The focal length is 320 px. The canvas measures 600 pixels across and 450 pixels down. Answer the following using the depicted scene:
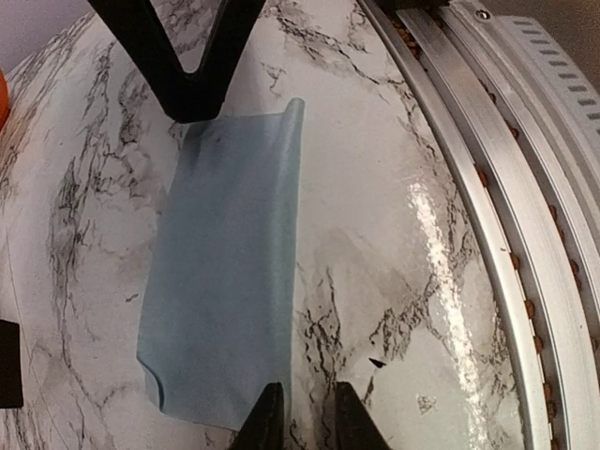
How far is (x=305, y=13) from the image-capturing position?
0.179 m

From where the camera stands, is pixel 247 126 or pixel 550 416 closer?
pixel 550 416

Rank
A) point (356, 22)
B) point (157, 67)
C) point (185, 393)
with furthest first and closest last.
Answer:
point (356, 22), point (185, 393), point (157, 67)

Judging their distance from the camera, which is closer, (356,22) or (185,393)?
(185,393)

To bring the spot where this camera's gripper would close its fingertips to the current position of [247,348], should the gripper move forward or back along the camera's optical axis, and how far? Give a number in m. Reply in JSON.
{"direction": "forward", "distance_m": 0.020}

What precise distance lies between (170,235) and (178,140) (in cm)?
5.5

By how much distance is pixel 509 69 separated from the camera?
0.139m

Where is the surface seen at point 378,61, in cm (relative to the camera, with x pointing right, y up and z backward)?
(3.9, 9.2, -15.2)

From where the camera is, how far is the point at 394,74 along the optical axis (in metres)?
0.146

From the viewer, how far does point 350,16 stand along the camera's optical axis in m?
0.171

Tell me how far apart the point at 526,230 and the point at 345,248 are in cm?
7.8

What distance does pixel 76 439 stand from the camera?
0.108m

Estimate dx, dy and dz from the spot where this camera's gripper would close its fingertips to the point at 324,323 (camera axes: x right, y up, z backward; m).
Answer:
(0.006, 0.020, -0.019)

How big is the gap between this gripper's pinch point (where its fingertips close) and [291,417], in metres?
0.018

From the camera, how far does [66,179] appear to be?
0.551ft

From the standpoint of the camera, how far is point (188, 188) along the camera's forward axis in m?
0.143

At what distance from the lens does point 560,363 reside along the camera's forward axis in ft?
0.297

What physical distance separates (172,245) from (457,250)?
0.121 m

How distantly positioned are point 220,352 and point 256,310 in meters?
0.022

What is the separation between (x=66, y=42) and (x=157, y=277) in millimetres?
372

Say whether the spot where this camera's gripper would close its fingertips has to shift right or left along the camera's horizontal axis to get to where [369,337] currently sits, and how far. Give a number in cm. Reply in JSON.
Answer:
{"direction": "right", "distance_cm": 2.2}

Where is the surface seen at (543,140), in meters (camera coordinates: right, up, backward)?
(0.118, 0.045, -0.122)

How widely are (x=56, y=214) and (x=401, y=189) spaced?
20.1 centimetres

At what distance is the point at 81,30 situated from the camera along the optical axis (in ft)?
0.882

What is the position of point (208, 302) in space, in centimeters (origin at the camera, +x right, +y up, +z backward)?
(-3.9, -2.9, -12.2)

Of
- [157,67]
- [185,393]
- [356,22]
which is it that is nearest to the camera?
[157,67]

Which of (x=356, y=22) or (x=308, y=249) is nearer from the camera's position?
(x=308, y=249)
